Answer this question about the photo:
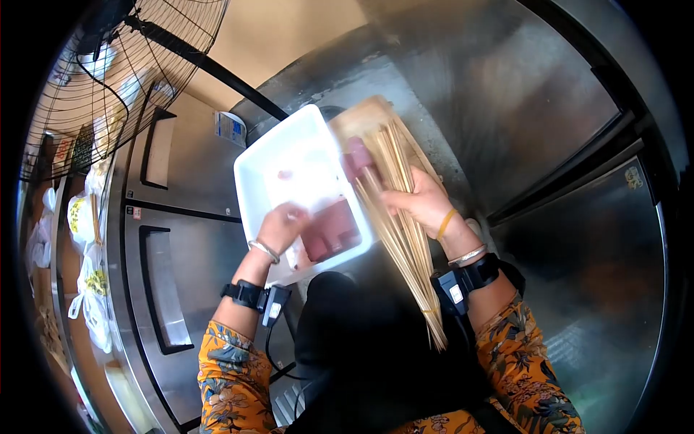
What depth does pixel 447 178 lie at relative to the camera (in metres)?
0.780

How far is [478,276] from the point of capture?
0.243 meters

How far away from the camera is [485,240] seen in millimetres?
715

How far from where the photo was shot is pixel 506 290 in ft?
0.770

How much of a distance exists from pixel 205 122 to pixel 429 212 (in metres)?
0.933

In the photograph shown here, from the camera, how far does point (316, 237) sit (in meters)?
0.450

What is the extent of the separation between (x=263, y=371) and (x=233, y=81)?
683 mm

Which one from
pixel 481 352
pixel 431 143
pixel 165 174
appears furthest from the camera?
pixel 431 143

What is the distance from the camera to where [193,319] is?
16.34 inches

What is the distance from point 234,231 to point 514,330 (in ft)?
2.521

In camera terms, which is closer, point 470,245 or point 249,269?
point 470,245

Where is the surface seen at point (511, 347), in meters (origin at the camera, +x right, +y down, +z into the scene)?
(0.205, 0.166, 0.206)

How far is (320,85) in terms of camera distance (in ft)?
3.372

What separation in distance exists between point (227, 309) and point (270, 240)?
0.411 feet

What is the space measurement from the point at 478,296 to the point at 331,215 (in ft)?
1.028

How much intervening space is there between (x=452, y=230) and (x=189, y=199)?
0.777 meters

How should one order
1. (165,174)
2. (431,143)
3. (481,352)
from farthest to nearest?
(431,143), (165,174), (481,352)

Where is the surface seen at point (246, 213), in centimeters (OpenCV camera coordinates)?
(-26.3, -2.0, 48.9)

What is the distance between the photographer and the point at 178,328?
14.47 inches

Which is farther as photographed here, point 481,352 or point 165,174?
point 165,174

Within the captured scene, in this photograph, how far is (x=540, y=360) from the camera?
0.159 m

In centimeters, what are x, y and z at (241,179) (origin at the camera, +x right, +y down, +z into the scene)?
(-29.6, -11.1, 51.1)

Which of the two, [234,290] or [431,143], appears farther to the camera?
[431,143]
